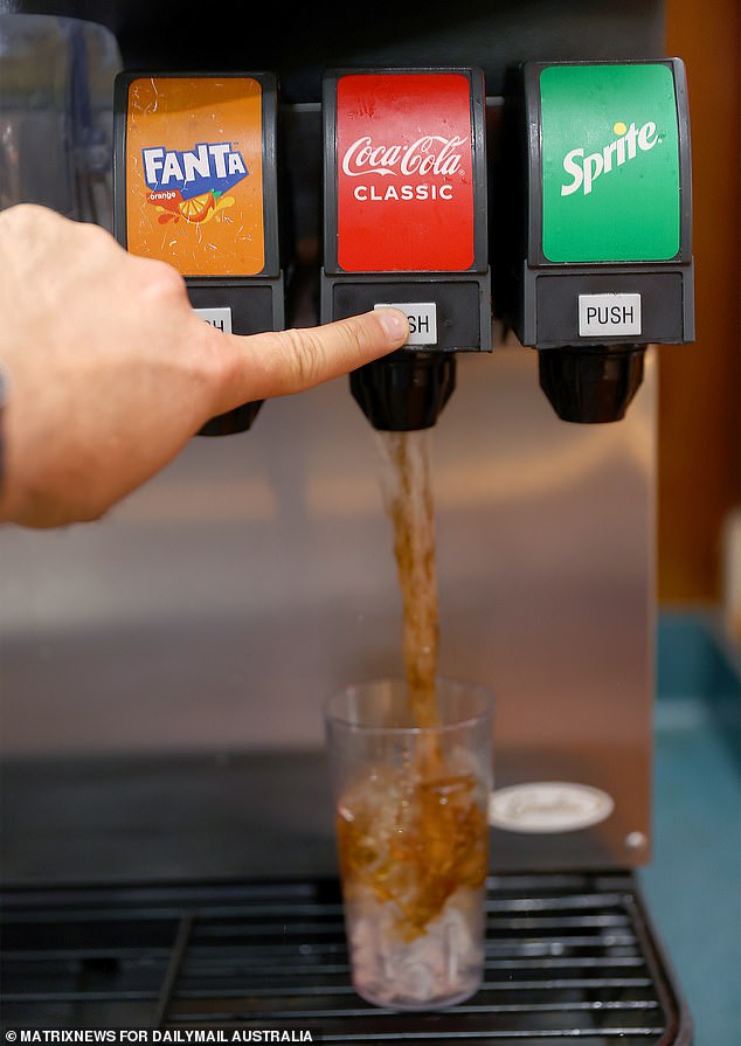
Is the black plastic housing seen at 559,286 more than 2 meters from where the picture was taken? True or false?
False.

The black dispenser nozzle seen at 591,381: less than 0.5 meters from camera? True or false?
False.

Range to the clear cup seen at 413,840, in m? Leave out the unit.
0.79

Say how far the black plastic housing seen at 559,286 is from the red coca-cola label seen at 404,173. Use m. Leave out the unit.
0.07

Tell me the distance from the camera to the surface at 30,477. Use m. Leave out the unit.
0.60

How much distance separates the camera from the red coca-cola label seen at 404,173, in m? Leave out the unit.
0.68

